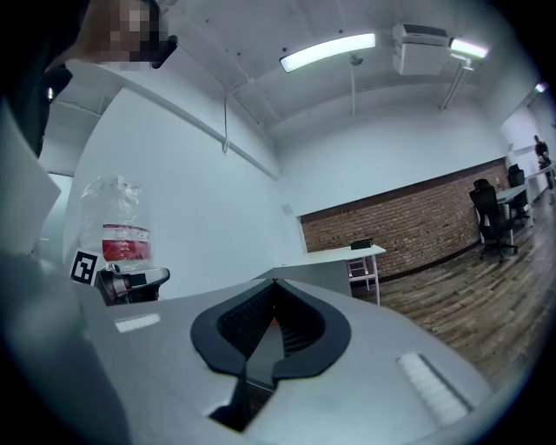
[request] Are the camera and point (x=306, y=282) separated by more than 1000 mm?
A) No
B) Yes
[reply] A
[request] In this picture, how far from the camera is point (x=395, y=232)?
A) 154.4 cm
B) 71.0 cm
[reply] A
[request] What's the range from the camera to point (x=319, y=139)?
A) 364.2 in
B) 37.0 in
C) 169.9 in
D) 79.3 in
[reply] D
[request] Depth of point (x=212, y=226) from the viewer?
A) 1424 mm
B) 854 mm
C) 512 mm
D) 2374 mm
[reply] B
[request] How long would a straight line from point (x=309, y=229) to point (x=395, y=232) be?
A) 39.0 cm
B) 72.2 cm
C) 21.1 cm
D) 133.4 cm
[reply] D
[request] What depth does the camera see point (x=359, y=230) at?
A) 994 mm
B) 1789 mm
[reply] B
